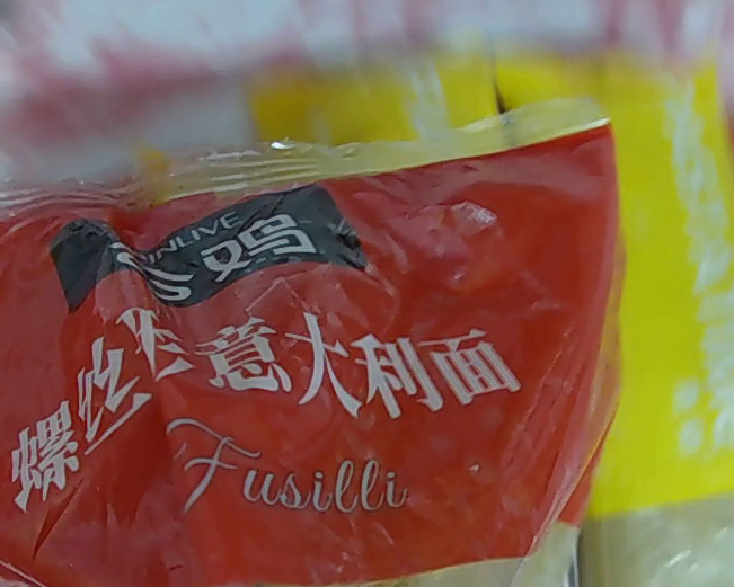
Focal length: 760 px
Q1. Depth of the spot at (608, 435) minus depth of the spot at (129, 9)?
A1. -0.041 metres

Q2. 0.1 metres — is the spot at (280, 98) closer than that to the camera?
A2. no

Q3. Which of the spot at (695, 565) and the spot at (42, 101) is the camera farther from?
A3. the spot at (42, 101)

